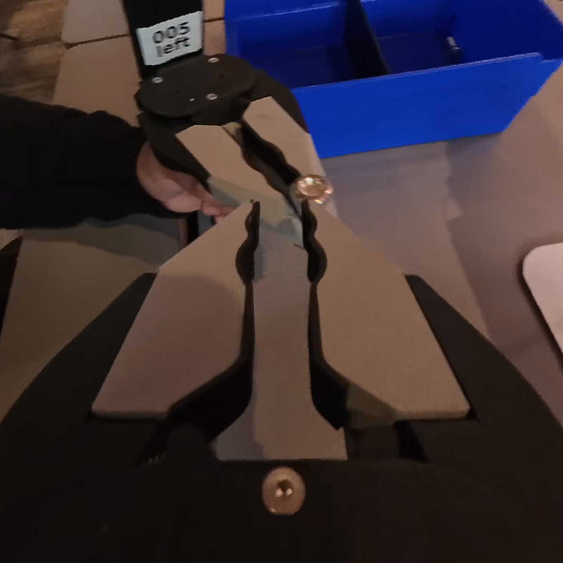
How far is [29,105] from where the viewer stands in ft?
1.062

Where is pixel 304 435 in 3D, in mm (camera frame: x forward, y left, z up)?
(281, -17, -108)

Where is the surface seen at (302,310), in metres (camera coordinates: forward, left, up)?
(0.317, -0.018, -0.022)

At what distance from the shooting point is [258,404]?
0.291m

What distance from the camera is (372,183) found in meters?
0.360

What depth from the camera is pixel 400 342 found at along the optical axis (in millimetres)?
78

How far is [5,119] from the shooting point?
12.38 inches

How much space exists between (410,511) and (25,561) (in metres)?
0.047

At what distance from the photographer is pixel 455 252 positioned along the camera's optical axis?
325 mm

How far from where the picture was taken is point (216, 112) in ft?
0.701

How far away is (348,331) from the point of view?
8.1cm

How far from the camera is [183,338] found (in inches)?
3.11

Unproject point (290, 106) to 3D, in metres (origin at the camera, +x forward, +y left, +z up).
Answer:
(0.211, -0.006, 0.107)
